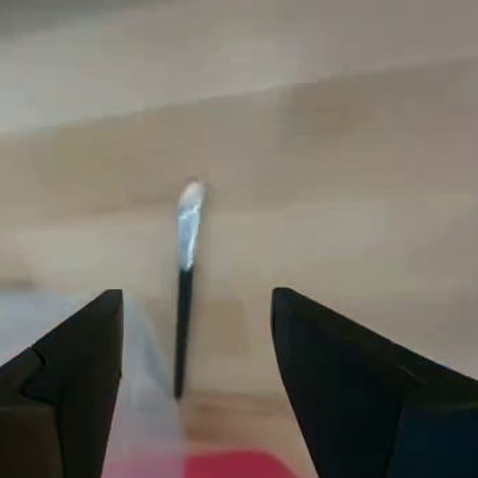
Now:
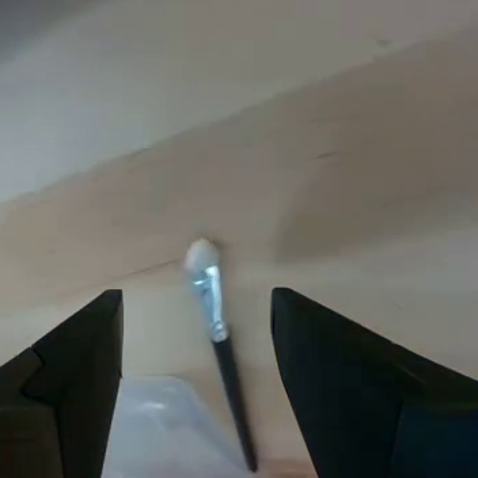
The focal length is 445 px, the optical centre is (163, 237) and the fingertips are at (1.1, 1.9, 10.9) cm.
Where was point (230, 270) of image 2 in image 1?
[209, 208]
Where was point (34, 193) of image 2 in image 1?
[53, 127]
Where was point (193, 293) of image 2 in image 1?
[176, 226]
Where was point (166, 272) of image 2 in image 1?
[159, 205]
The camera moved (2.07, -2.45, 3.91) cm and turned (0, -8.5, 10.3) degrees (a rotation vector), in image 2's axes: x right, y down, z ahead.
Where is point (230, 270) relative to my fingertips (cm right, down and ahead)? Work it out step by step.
Same point in image 1: (209, 208)
Lens distortion: small
Without the rotation = (209, 208) rotated by (0, 8.5, -10.3) degrees = (271, 193)
Parallax in y = 193 - 270 = -77 px
Pixels from centre = 193 - 237 = -44 px
Depth = (focal length · move down - pixels from centre · move ahead) / parallax = (445 · (-2.45) - (-44) · 3.91) / (-77) = (-1090.25 - (-172.04)) / (-77) = -918.21 / (-77) = 11.9 cm
Right of the camera = (x - centre x) · depth / focal length = (230 - 163) · 11.9 / 445 = 1.8 cm
Down from the camera = (y - centre y) · depth / focal length = (270 - 237) · 11.9 / 445 = 0.9 cm
From the fingertips = (right, down, depth) - fingertips = (1.8, 0.9, 11.9) - (1.1, 1.9, 10.9) = (0.7, -1.0, 1.0) cm
Between the fingers? maybe
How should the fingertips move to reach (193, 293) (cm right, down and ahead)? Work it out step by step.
Same point in image 1: (176, 226)
Lens distortion: small
Without the rotation = (176, 226) rotated by (0, 8.5, -10.3) degrees = (240, 218)
Parallax in y = 218 - 293 = -75 px
Pixels from centre = 218 - 237 = -19 px
Depth = (focal length · move down - pixels from centre · move ahead) / parallax = (445 · (-2.45) - (-19) · 3.91) / (-75) = (-1090.25 - (-74.29)) / (-75) = -1015.96 / (-75) = 13.5 cm
Right of the camera = (x - centre x) · depth / focal length = (193 - 163) · 13.5 / 445 = 0.9 cm
Down from the camera = (y - centre y) · depth / focal length = (293 - 237) · 13.5 / 445 = 1.7 cm
From the fingertips = (right, down, depth) - fingertips = (0.9, 1.7, 13.5) - (1.1, 1.9, 10.9) = (-0.2, -0.2, 2.6) cm
Between the fingers? no
